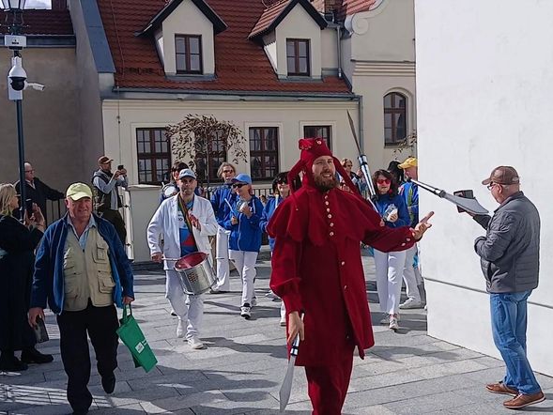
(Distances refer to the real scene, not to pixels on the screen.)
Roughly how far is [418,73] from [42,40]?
54.4 ft

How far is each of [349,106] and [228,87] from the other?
13.6 ft

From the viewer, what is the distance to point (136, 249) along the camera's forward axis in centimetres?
1431

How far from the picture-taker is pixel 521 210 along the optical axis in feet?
17.2

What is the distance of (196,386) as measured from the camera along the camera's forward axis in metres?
6.25

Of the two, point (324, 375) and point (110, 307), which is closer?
point (324, 375)

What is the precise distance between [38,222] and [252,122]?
13.9 m

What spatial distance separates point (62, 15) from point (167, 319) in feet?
54.2

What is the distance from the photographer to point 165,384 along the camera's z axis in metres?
6.34

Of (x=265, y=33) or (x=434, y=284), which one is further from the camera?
(x=265, y=33)

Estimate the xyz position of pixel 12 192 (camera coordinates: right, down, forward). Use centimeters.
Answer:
(-269, -16, 671)

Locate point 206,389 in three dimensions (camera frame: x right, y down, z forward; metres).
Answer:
(-0.66, 1.69, 6.16)

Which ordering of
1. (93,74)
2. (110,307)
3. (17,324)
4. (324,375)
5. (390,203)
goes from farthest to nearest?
(93,74) → (390,203) → (17,324) → (110,307) → (324,375)

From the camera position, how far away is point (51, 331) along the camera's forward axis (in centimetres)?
883

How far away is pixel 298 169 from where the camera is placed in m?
4.71

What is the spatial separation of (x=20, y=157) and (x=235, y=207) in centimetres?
321

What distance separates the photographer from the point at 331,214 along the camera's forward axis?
14.8ft

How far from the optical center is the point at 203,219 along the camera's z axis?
7913 mm

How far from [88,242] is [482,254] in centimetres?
325

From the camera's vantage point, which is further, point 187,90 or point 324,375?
point 187,90

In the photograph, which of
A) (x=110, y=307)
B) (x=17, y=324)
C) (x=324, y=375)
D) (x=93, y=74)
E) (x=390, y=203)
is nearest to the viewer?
(x=324, y=375)

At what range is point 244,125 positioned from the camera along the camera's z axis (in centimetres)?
2056

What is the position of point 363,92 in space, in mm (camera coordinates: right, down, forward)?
(2907, -3831, 22113)
